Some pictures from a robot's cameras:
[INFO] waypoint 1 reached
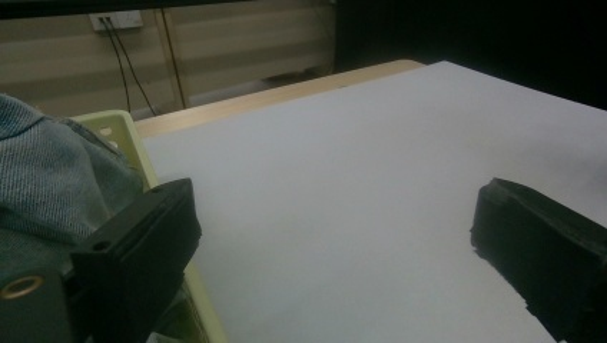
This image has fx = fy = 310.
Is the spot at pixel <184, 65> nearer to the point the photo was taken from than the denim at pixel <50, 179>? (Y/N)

N

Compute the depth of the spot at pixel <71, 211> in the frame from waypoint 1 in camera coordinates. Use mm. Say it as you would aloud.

one hundred thirty-four millimetres

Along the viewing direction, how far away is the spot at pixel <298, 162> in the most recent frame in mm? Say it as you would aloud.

three hundred sixty-two millimetres

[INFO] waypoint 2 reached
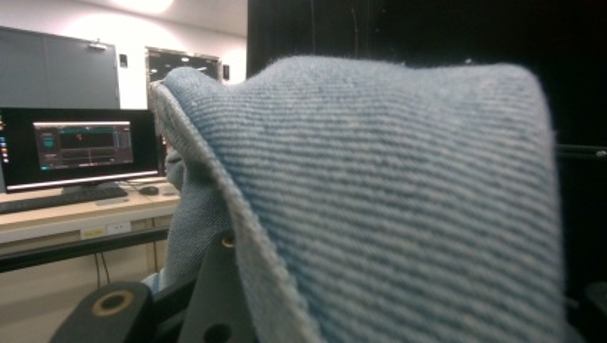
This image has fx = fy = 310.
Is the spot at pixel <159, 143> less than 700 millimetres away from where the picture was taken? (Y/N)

N

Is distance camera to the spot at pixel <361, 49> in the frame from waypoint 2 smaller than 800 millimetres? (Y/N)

N

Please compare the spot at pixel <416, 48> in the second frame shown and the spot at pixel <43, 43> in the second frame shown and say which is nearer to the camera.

the spot at pixel <416, 48> in the second frame shown

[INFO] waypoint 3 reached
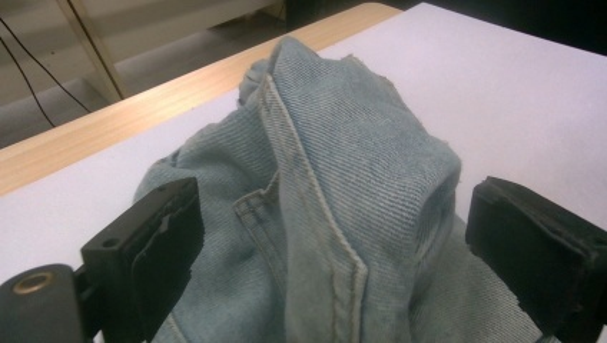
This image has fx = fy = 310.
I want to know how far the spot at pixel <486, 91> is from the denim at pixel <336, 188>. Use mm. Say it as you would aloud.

three hundred twelve millimetres

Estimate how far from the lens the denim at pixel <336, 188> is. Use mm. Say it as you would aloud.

eighty millimetres

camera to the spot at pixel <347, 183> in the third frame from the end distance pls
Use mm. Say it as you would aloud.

three hundred thirty-three millimetres

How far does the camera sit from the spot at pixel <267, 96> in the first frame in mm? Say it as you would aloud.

five hundred fifty-seven millimetres

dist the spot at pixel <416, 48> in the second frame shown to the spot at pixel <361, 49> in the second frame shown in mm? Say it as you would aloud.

two hundred fifty-three millimetres

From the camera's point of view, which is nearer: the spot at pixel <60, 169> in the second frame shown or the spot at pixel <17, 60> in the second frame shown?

the spot at pixel <60, 169> in the second frame shown

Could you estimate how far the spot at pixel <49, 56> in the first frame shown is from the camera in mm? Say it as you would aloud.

one thousand one hundred seventeen millimetres

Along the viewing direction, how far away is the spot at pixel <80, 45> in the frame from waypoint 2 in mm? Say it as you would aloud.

three thousand four hundred twenty-four millimetres

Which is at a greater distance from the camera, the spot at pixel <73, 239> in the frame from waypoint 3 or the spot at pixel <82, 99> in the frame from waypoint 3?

the spot at pixel <82, 99> in the frame from waypoint 3

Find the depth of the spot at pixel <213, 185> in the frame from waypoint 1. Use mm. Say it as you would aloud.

three hundred twenty-six millimetres

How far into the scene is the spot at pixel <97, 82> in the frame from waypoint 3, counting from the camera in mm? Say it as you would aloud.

one thousand two hundred forty-one millimetres

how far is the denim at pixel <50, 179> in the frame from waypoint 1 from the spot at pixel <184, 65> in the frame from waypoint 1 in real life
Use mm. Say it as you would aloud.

one thousand four hundred sixty-eight millimetres

